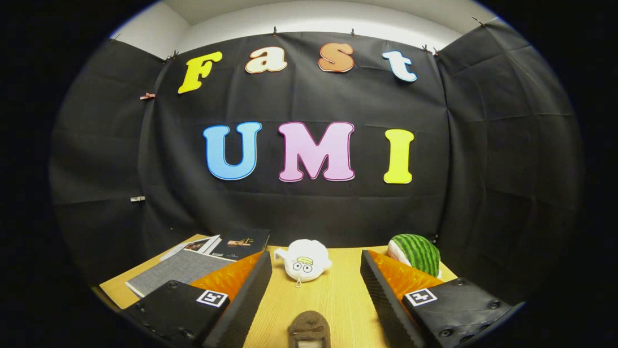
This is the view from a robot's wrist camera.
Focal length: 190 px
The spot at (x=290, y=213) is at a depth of 874 mm.
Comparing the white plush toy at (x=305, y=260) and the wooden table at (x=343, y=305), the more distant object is the white plush toy.
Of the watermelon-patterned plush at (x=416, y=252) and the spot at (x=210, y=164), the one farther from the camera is the spot at (x=210, y=164).
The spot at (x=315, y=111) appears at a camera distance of 842 mm.
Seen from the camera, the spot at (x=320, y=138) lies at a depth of 851 mm.
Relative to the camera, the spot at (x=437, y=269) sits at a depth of 365 mm.
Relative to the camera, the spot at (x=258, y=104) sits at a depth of 843 mm.
